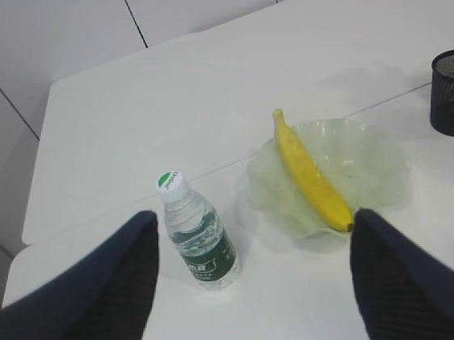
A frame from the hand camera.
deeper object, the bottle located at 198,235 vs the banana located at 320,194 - the banana
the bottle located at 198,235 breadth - 2 inches
